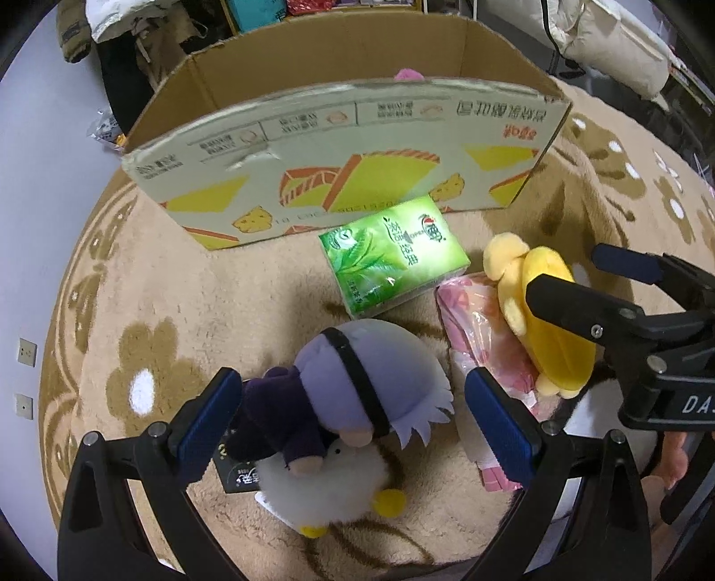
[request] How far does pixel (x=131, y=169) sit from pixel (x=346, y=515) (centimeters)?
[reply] 19.6cm.
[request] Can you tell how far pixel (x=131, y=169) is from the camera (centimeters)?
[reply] 9.4cm.
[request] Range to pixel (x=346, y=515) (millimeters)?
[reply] 95mm.
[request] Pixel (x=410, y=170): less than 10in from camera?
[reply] Yes.
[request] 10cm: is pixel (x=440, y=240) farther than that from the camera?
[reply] Yes.
